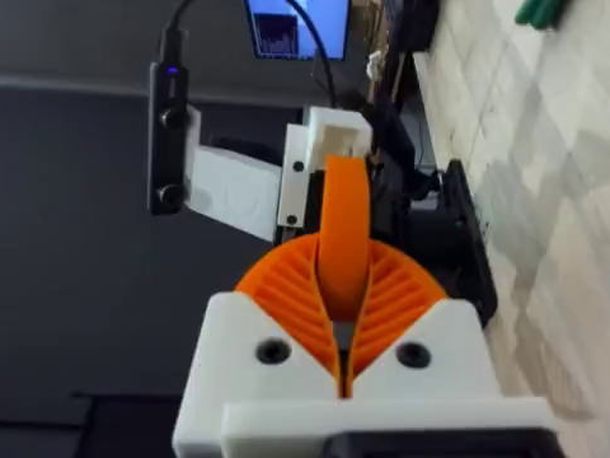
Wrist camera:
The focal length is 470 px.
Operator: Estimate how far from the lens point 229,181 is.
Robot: Roughly 1.2 feet.
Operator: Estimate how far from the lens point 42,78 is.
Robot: Roughly 11.2 feet.
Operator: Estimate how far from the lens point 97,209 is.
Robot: Roughly 9.0 feet.
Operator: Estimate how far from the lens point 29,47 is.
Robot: Roughly 10.7 feet.
